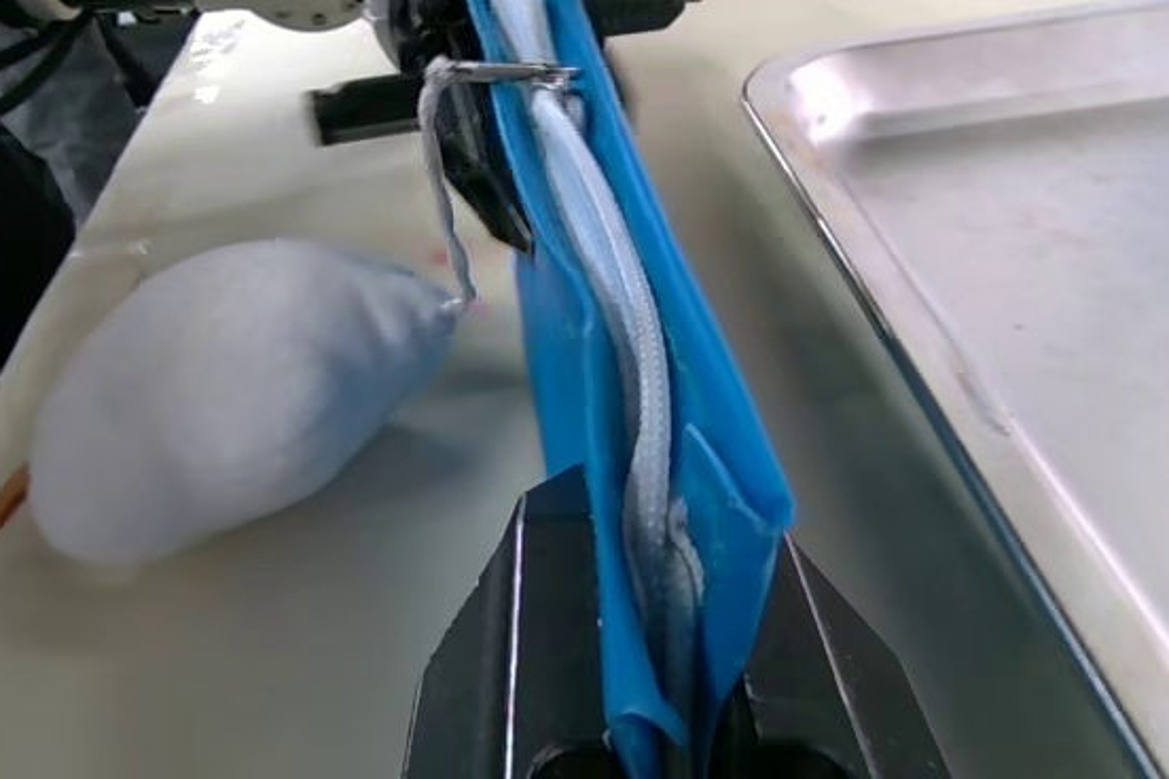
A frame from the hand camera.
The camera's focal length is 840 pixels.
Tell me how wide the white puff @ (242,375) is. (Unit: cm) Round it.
5 cm
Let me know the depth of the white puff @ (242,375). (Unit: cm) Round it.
15 cm
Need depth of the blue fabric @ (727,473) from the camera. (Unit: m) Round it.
0.07 m
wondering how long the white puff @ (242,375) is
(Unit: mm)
80 mm
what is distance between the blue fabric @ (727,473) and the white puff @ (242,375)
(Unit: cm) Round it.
11 cm
